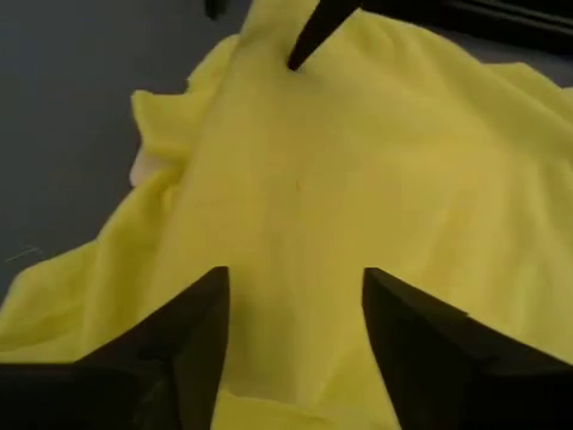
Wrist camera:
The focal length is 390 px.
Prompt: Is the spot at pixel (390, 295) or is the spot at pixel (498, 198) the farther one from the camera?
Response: The spot at pixel (498, 198)

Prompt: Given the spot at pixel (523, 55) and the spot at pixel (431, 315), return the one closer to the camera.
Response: The spot at pixel (431, 315)

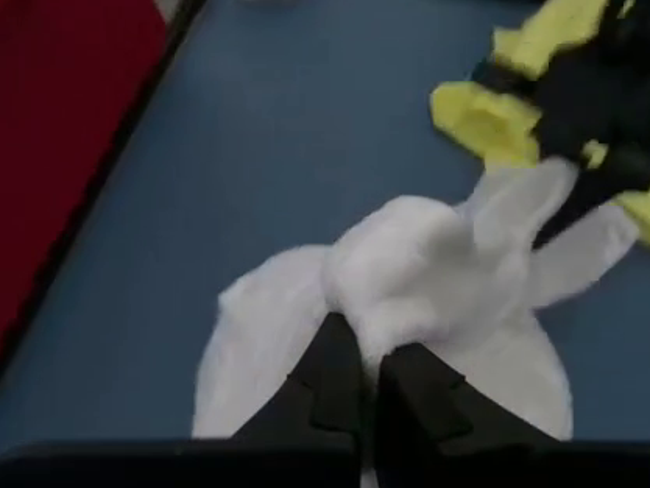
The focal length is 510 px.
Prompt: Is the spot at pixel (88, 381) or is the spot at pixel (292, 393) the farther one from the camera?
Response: The spot at pixel (88, 381)

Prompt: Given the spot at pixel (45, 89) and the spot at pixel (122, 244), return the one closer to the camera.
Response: The spot at pixel (45, 89)

